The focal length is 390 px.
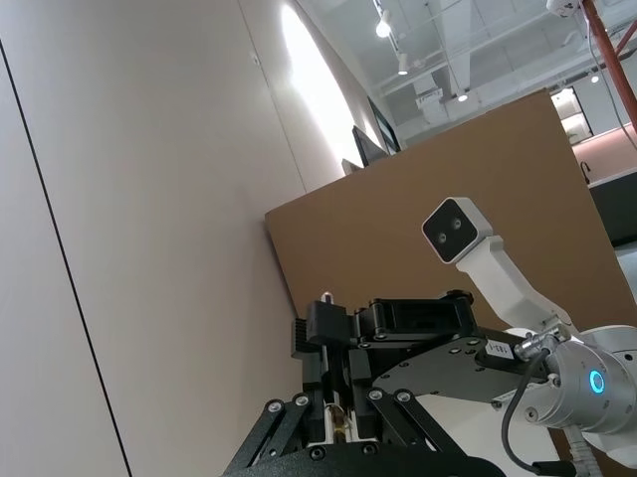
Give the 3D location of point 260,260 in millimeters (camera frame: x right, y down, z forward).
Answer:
(-150, 70, 982)

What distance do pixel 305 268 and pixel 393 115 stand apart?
11.269 feet

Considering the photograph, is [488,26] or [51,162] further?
[488,26]

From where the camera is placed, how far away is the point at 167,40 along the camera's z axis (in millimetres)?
935

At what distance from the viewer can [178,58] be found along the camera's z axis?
0.953m

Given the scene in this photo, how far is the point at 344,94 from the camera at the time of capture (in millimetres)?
2563

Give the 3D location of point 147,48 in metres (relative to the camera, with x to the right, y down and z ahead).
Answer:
(-0.379, -0.407, 0.856)

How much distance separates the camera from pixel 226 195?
3.088ft

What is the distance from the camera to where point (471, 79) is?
12.497 ft

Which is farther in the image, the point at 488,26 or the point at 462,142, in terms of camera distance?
the point at 488,26

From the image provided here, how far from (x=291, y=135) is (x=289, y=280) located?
0.652 meters

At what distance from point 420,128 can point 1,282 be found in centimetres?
414.8

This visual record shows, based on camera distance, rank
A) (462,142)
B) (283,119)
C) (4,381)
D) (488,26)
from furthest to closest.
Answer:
(488,26), (283,119), (462,142), (4,381)

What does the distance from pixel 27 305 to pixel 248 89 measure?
0.965m

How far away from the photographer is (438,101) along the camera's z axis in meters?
3.820

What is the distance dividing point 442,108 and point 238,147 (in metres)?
3.349

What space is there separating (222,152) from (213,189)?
0.136 m

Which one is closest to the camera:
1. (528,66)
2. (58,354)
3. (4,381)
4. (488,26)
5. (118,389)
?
(4,381)

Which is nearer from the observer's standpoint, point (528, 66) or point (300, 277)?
point (300, 277)

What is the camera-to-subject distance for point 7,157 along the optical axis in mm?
510

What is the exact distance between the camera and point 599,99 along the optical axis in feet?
11.844

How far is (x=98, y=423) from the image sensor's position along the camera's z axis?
1.639 feet

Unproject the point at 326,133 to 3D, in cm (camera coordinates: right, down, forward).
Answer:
(3.3, -48.0, 189.7)
